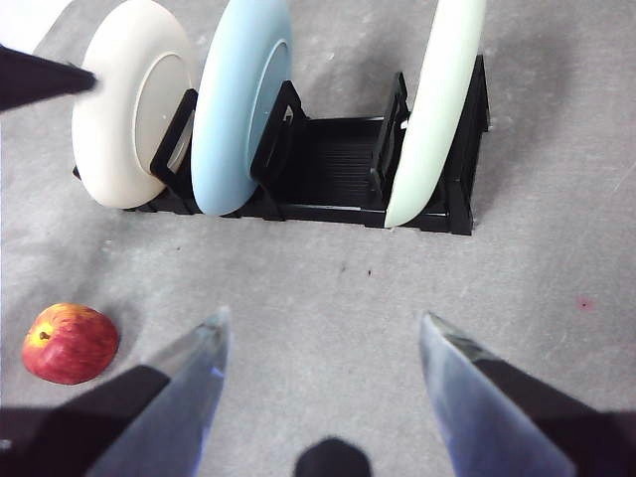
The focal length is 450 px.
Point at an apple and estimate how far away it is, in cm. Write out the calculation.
Position in the image: (68, 343)
Endpoints: (31, 326), (108, 364)
Span in pixels = √((108 - 31)² + (364 - 326)²) = 86 px
Actual span ≈ 7.5 cm
Distance = focal length · actual span / span in pixels = 450 · 7.5 / 86 = 39.2 cm
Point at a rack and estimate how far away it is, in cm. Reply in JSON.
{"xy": [328, 159], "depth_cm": 45.4}
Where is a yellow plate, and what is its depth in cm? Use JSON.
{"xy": [124, 119], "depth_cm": 38.4}
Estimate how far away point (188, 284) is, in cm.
44.9
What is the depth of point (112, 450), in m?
0.070
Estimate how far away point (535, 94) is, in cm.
40.3
